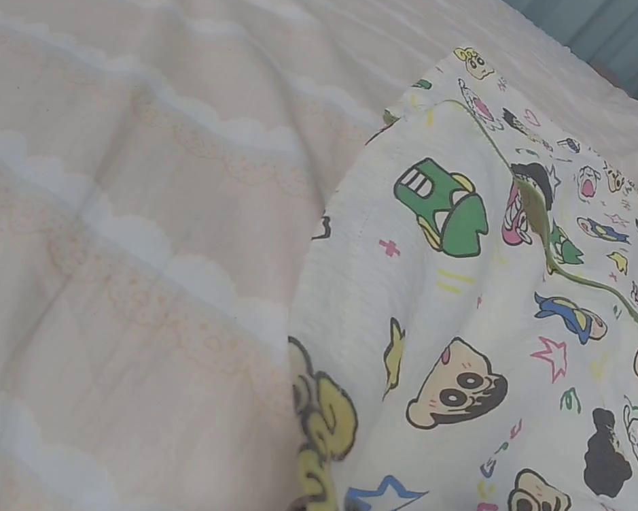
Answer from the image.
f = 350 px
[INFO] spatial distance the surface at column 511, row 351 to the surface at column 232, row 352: 12.1 centimetres
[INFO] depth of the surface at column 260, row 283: 13.0 centimetres
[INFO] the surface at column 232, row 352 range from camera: 11.3 centimetres
